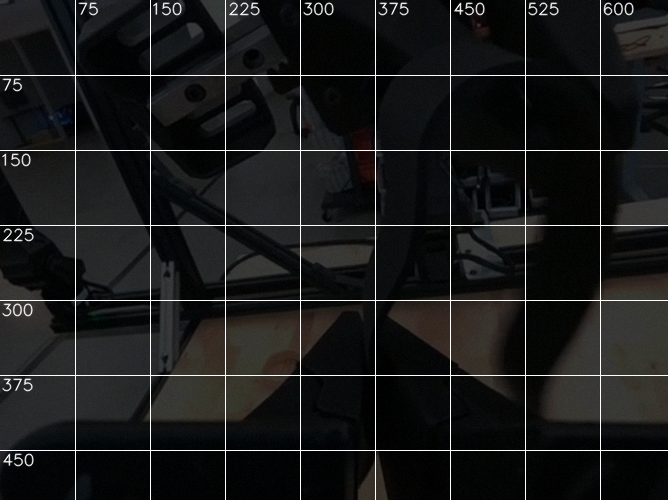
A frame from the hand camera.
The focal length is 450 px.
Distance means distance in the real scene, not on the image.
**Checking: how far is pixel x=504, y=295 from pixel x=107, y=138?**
0.53 meters.

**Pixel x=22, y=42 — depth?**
4.58 meters.

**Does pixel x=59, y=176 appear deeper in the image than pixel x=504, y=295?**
Yes.

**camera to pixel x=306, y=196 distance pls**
3.24 meters.

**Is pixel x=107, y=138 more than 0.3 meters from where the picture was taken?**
Yes.

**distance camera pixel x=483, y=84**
0.07 meters.

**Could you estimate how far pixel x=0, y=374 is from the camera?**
2.24 meters.

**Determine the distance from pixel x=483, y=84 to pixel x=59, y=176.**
6.04 meters.

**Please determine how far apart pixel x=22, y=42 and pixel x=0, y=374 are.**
3.99 meters.

